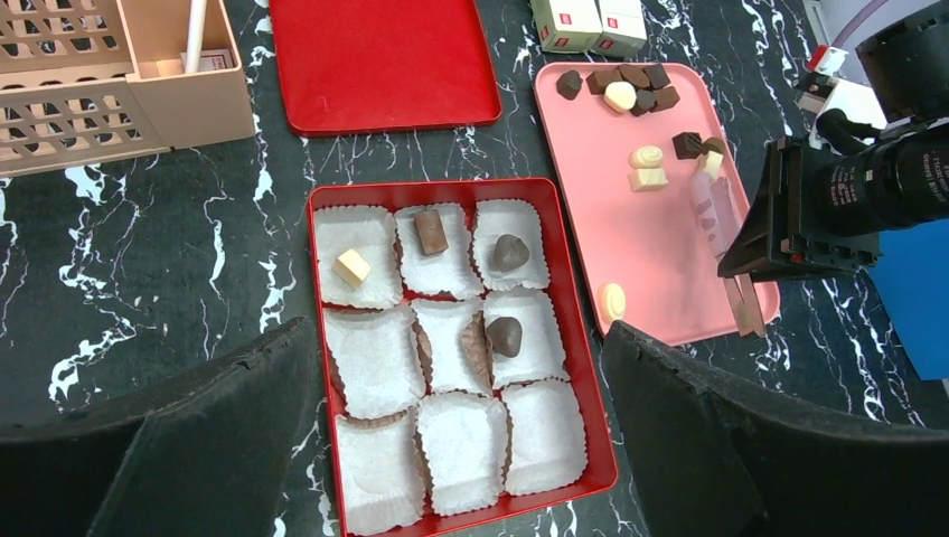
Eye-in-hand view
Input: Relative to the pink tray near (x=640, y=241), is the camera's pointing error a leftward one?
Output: yes
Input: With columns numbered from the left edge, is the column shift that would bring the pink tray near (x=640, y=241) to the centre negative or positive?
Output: negative
